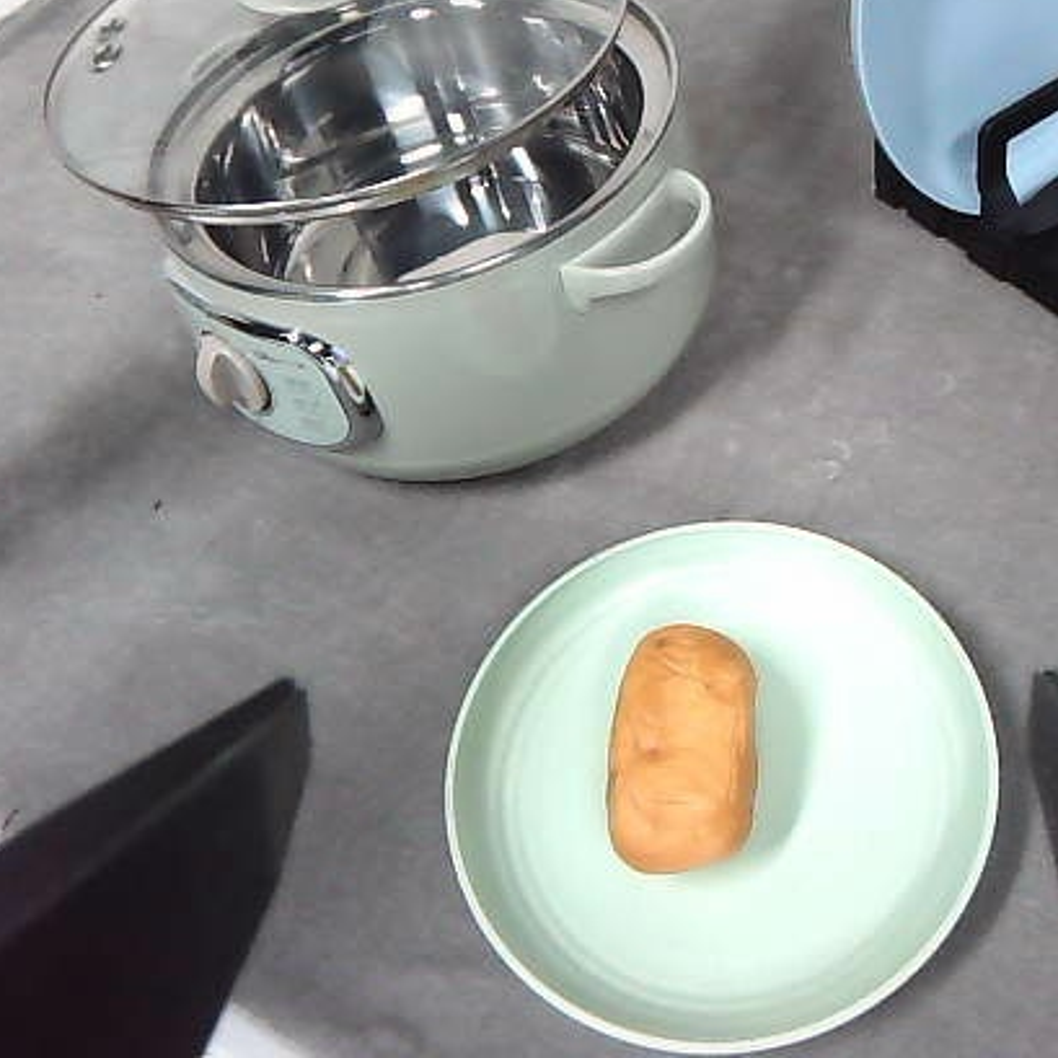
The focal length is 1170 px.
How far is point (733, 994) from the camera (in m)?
0.39
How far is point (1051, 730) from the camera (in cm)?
11.9
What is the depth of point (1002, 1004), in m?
0.38
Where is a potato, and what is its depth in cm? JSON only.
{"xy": [684, 723], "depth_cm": 40.1}
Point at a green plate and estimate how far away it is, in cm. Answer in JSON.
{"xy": [746, 953], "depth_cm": 39.6}
